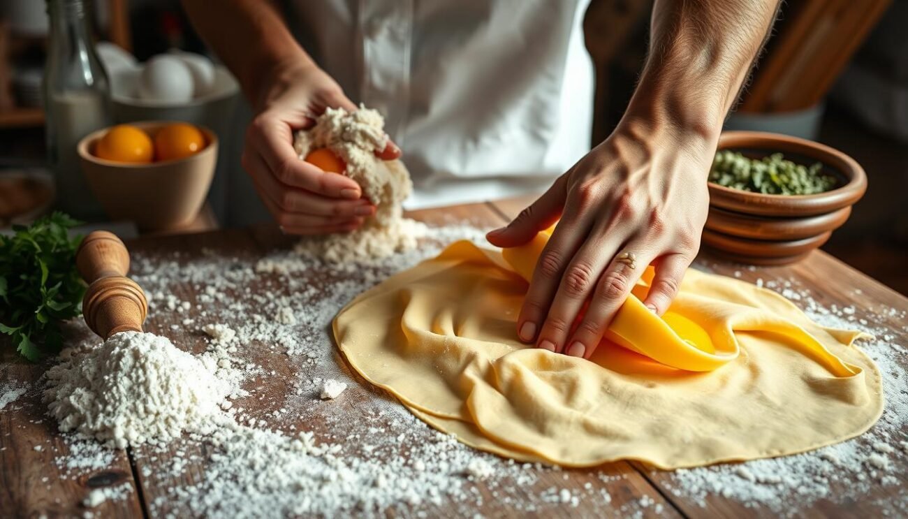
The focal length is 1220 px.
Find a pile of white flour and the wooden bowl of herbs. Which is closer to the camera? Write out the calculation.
Pile of white flour: pixel (133, 391), depth ≈ 86.6 cm
Wooden bowl of herbs: pixel (777, 197), depth ≈ 106.1 cm
Depths: 86.6 < 106.1
Closer to the camera: pile of white flour
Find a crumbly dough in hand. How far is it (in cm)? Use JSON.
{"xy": [369, 178], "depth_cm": 109.0}
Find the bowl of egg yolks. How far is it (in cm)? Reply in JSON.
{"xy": [150, 170], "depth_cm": 118.5}
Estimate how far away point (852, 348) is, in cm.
97.0
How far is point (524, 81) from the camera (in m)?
1.249
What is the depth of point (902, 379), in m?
0.936
